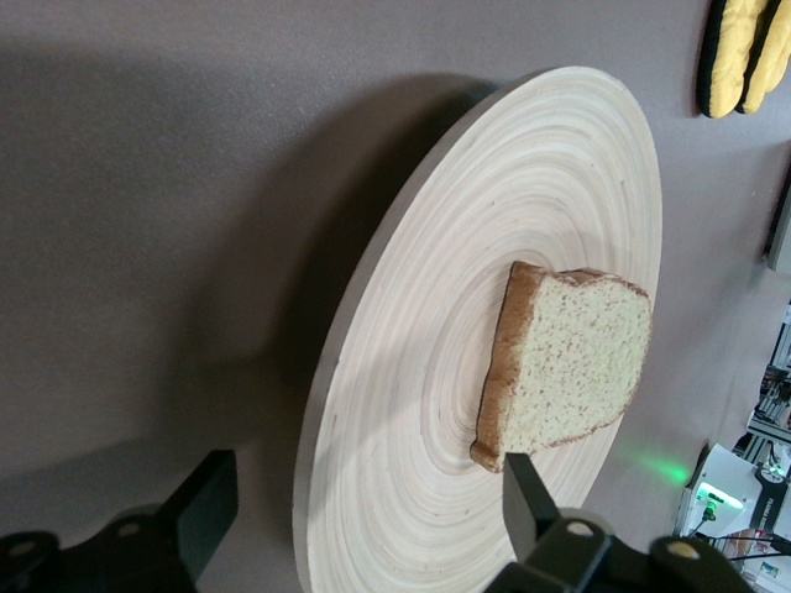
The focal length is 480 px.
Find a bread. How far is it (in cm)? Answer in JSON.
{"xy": [572, 334], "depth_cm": 28.0}
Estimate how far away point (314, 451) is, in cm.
14.7
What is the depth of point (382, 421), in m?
0.197
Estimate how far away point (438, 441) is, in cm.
24.8
